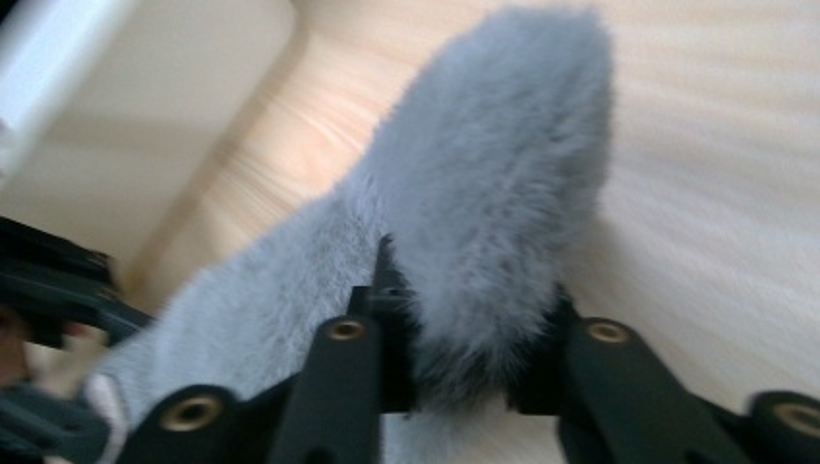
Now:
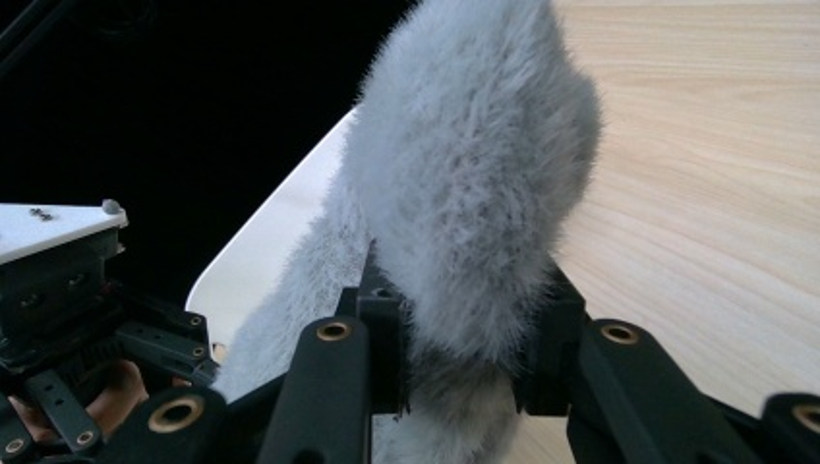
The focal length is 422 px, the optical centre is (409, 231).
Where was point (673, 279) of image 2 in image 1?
[445, 35]
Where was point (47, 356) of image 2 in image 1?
out of view
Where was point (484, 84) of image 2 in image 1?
moved
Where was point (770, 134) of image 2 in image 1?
out of view
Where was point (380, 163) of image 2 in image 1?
moved
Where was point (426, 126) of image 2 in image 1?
moved
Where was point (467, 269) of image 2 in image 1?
moved
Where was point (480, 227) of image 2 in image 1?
moved
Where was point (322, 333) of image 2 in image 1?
on the gripper
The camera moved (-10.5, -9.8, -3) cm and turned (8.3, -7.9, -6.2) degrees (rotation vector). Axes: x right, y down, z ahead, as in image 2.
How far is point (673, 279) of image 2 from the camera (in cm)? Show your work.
In image 1: (445, 35)
Lens distortion: small
With the camera's turn undone = (445, 35) rotated by (-8.3, 7.9, 6.2) degrees = (518, 109)
Shift in y = 109 - 279 = -170 px
Pixels from centre = 109 - 231 = -122 px
Depth = (focal length * move down - pixels from centre * move ahead) / shift = (422 * (-9.8) - (-122) * (-3)) / (-170) = (-4135.6 - 366) / (-170) = -4501.6 / (-170) = 26.5 cm
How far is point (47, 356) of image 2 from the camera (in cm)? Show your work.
In image 1: out of view, so can't triangulate
Depth by eye: about 19.0 cm
